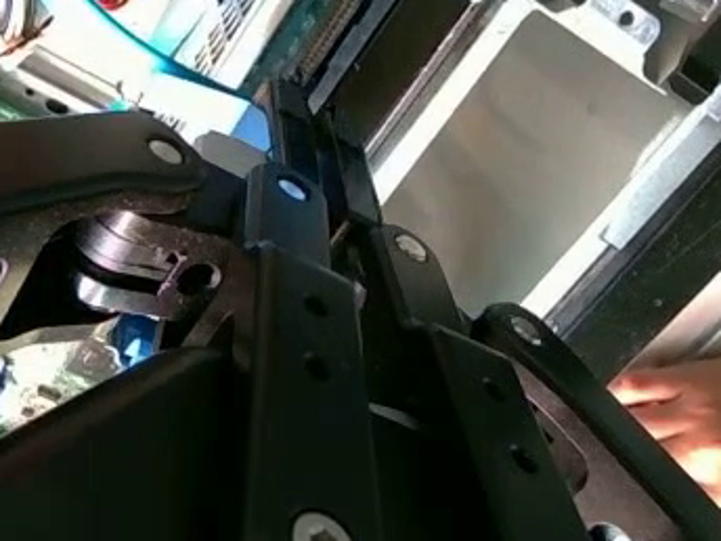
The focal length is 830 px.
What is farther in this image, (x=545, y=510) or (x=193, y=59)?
(x=193, y=59)

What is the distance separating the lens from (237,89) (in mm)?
166

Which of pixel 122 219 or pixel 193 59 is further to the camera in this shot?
pixel 193 59

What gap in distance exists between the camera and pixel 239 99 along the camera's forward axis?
0.152 metres

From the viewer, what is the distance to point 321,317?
9.3 centimetres

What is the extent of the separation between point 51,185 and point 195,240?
0.024 m

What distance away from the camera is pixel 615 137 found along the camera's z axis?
20.0 centimetres

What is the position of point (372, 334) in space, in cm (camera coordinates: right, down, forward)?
(0.1, 0.8, 11.2)

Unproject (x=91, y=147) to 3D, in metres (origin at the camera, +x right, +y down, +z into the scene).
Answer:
(-0.034, -0.015, 0.101)

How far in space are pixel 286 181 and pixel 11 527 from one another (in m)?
0.074

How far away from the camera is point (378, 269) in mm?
120

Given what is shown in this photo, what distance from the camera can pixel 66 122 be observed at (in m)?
0.102

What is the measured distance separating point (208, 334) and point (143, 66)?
6.9cm

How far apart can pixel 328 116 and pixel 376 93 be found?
1.7 centimetres

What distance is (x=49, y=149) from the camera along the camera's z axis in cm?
9.6

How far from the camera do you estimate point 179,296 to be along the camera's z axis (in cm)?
11.3

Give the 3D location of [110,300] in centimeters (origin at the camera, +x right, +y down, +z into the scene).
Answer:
(-3.4, 0.4, 10.9)

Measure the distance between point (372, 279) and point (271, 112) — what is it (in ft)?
0.146

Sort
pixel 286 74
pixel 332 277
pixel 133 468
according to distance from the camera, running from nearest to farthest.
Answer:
pixel 133 468
pixel 332 277
pixel 286 74

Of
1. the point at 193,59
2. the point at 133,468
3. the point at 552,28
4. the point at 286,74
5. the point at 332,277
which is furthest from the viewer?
the point at 552,28

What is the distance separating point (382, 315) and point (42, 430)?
5.2 centimetres

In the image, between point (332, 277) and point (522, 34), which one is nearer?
point (332, 277)

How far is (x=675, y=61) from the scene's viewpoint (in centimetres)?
16.0
